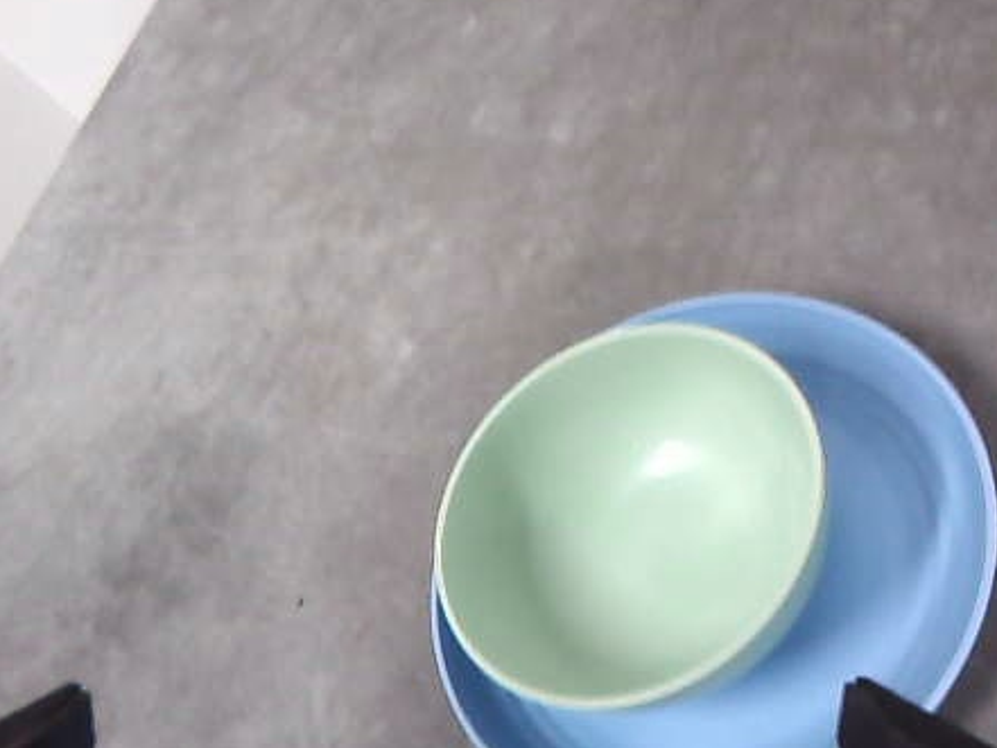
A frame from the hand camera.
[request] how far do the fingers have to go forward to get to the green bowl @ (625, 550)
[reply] 242 millimetres
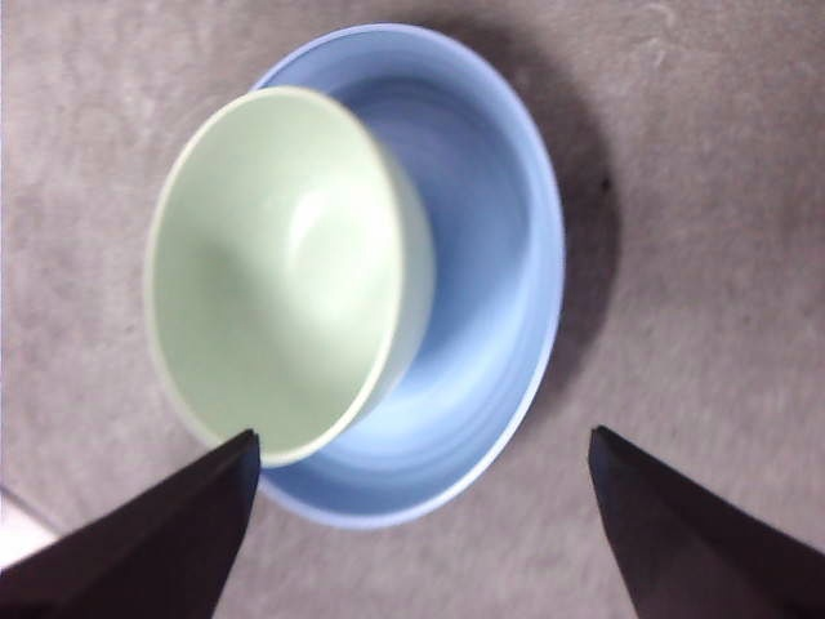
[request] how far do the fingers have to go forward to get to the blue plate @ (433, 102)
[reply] 149 millimetres
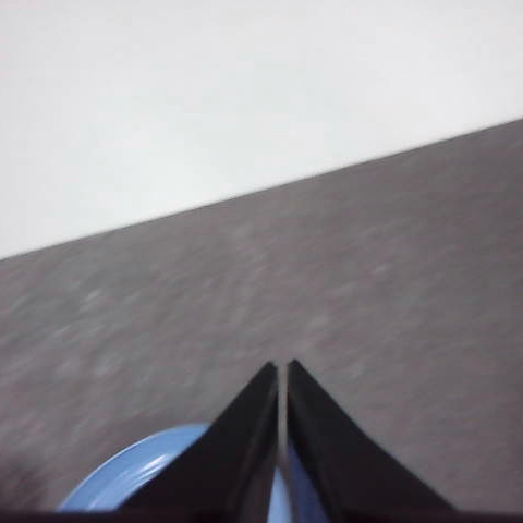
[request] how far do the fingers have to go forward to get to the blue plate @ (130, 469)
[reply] 204 millimetres
